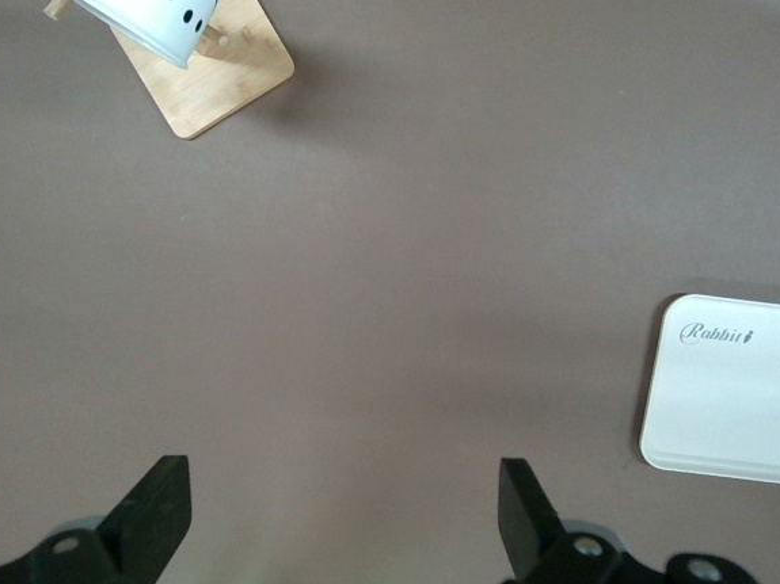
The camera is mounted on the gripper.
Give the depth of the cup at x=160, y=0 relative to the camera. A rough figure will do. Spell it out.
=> Three hundred thirty-six millimetres.
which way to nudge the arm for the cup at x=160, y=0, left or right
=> Left.
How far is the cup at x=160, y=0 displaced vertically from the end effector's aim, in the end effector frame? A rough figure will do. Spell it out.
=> Up by two hundred thirty-one millimetres.
